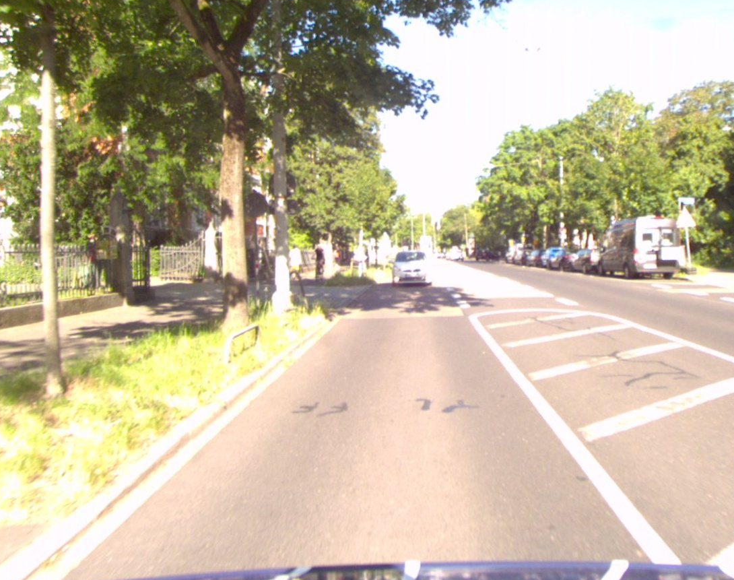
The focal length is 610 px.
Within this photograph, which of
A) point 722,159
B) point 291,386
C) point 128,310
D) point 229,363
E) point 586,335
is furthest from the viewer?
point 722,159

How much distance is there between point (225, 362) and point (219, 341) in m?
1.88

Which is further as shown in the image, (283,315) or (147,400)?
(283,315)

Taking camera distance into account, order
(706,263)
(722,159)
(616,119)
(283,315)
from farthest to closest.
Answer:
1. (616,119)
2. (722,159)
3. (706,263)
4. (283,315)

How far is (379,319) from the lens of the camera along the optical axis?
14.3 m

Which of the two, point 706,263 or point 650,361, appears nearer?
point 650,361

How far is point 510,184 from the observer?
54.1 meters

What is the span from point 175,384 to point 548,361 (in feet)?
15.6

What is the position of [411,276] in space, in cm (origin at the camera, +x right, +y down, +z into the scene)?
(187, -56, 2429)

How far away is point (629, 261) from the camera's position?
26.5 metres

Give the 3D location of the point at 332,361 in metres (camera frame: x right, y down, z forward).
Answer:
(-0.45, 1.05, 9.28)

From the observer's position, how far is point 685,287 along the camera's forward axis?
19634 mm

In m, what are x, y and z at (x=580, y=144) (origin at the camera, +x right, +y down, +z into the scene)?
(17.55, -11.87, 48.12)

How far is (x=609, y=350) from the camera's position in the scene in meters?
8.87

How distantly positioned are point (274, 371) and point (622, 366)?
4572mm

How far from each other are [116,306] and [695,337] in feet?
39.7

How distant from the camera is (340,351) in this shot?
10.1 m

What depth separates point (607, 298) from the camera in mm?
16911

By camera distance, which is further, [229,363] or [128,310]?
[128,310]

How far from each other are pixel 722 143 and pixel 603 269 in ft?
50.1

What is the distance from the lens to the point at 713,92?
60141 mm

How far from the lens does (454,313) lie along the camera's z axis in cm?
1447

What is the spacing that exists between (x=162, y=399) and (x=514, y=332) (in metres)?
6.79
